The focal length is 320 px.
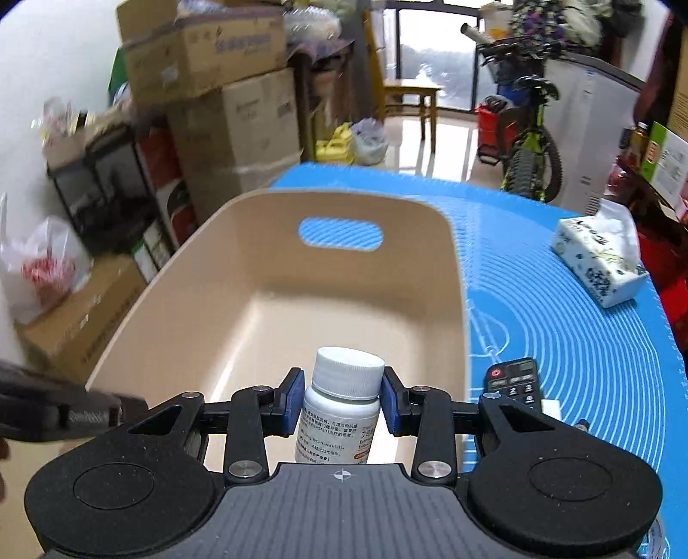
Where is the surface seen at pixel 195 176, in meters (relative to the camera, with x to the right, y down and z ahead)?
(-0.484, -0.417, 0.918)

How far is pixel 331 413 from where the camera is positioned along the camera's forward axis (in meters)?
0.114

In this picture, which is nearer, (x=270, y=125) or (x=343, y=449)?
(x=343, y=449)

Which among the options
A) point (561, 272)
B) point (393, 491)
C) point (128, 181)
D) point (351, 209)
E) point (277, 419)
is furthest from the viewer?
point (128, 181)

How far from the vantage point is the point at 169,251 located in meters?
1.038

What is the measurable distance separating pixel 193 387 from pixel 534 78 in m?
0.932

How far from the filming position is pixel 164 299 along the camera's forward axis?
0.211 m

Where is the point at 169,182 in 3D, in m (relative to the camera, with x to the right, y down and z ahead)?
(-0.590, -0.410, 0.923)

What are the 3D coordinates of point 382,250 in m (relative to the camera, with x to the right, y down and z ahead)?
(0.038, -0.050, 0.302)

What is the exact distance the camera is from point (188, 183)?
37.53 inches

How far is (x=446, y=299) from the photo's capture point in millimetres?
223

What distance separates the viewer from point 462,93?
2.423 metres

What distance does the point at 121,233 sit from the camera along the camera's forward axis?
2.670 ft

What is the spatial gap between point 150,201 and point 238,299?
0.851m

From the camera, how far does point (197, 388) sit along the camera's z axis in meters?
0.256

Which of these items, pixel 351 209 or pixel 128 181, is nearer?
pixel 351 209

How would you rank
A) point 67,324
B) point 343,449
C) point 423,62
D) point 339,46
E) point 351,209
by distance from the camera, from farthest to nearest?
point 423,62 > point 339,46 > point 67,324 > point 351,209 > point 343,449

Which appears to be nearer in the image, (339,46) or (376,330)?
(376,330)

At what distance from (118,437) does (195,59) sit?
2.803ft

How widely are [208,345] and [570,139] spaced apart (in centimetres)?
158.2

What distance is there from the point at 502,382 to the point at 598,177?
4.504ft

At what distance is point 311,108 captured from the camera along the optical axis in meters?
1.230

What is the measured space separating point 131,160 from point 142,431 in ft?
3.480
